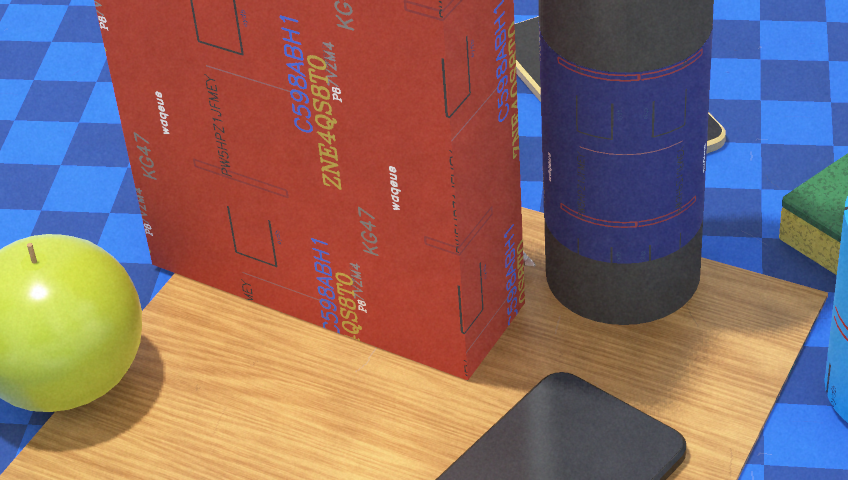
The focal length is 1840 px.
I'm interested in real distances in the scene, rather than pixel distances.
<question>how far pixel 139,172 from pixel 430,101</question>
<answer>19.6 cm</answer>
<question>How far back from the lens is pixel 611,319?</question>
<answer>87.9 cm</answer>
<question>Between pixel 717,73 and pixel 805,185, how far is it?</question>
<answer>13.8 cm</answer>
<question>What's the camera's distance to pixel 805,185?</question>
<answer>90.9 cm</answer>
